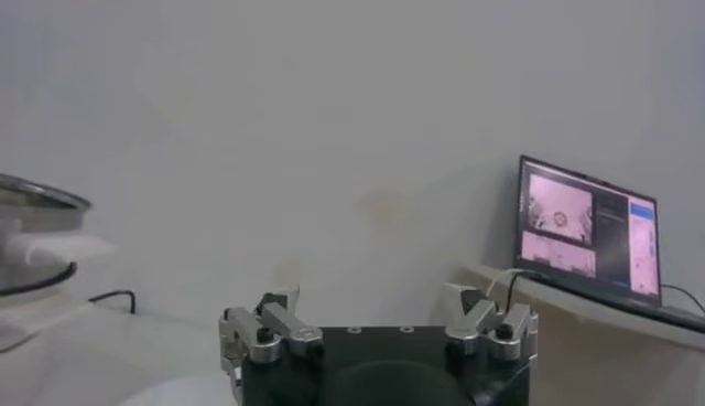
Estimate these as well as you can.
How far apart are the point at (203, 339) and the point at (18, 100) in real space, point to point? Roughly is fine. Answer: 550 mm
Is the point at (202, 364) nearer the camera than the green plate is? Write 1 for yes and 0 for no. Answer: no green plate visible
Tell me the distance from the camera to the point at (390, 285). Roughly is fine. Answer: 786 mm
